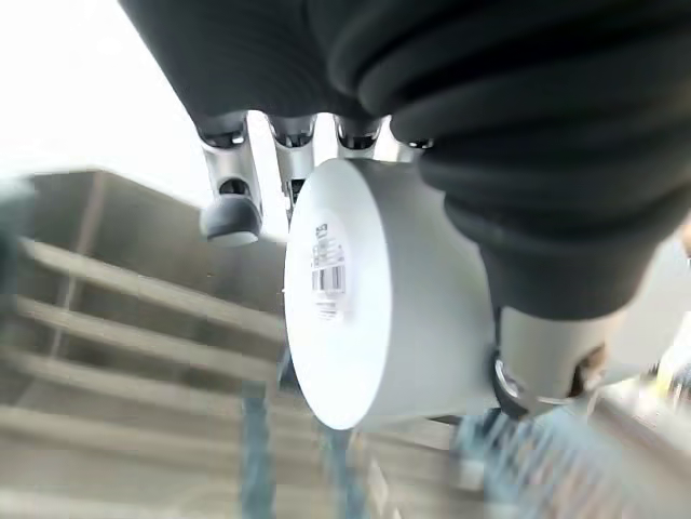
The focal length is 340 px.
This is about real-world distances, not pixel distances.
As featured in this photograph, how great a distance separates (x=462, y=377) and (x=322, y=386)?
45mm

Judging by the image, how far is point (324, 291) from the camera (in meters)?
0.108

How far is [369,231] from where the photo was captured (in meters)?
0.087

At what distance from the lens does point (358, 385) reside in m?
0.094

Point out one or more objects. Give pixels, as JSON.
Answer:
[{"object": "white cup", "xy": [378, 303]}, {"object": "small white sticker", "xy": [327, 266]}]

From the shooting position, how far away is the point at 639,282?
0.060 metres

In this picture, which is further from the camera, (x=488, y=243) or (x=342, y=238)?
(x=342, y=238)

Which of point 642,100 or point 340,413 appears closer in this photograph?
point 642,100

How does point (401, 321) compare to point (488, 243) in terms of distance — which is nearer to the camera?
point (488, 243)

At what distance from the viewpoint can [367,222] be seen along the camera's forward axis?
0.285ft

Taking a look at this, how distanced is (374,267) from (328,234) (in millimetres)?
22

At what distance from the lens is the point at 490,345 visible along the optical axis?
0.298ft

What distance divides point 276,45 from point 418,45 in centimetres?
3.2

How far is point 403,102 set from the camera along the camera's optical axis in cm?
6.2

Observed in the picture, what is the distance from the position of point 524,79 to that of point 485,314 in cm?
6.0

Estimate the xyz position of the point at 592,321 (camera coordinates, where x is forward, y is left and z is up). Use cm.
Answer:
(6.4, -4.6, -0.9)

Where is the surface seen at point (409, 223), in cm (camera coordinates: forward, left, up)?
(8.4, -1.5, 1.4)

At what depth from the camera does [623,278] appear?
0.058m
